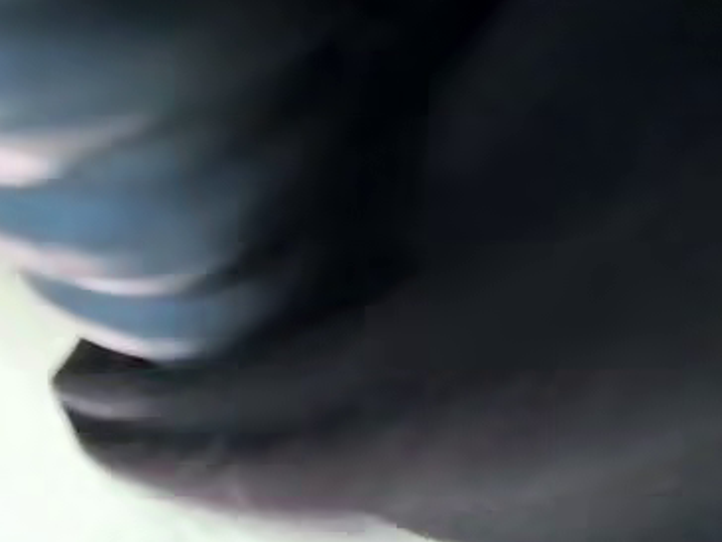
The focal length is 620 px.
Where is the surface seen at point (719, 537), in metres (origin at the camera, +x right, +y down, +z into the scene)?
(0.038, 0.028, 0.061)

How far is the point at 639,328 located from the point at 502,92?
0.028 meters

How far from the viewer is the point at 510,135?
0.067 m

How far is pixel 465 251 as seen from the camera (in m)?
0.069

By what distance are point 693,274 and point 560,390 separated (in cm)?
1.7

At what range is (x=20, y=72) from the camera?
2.32 inches

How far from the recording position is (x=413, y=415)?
7.1cm

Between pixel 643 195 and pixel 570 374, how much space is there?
19mm

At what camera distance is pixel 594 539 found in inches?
2.68

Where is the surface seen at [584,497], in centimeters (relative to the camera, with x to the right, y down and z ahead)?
(2.5, 2.6, 6.7)

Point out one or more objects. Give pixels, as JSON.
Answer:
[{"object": "black garment", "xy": [685, 259]}]

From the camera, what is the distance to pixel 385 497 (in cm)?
7.7

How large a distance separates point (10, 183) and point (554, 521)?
7.0 cm

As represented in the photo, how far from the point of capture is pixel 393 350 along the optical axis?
72 mm

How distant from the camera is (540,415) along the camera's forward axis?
0.064 meters
